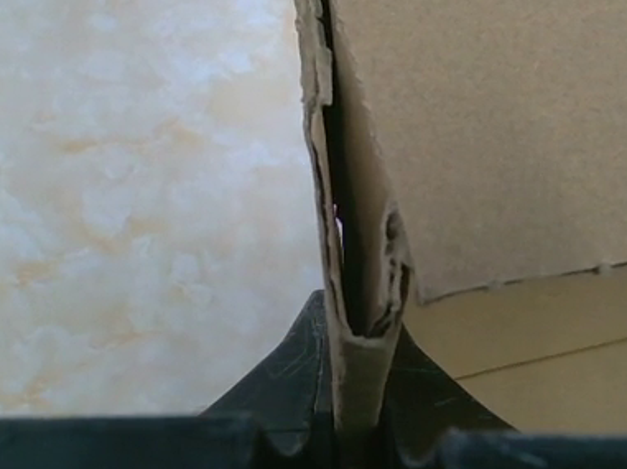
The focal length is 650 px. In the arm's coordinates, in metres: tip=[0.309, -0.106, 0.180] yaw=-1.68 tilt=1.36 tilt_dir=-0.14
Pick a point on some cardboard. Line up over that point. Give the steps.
Cardboard: pixel (589, 120)
Where the gripper would land: (354, 307)
Error right in the picture ≈ 0.017 m
Error up in the picture ≈ -0.007 m, ignoring height (the point only appears above the landing spot because of the viewpoint)
Picture right, in the arm's axes = (cos(yaw), sin(yaw)) = (cos(-1.68), sin(-1.68)) = (-0.109, -0.994)
Picture up, in the arm's axes = (-sin(yaw), cos(yaw)) = (0.994, -0.109)
Move = error right × picture right + error up × picture up = 0.017 × (-0.109, -0.994) + (-0.007) × (0.994, -0.109) = (-0.009, -0.016) m
Goal = tip + move = (0.309, -0.106) + (-0.009, -0.016) = (0.300, -0.122) m
Length of the move = √((-0.009)² + (-0.016)²) = 0.018 m
Lined up to begin with (within 0.02 m)? 0.018 < 0.02, so yes
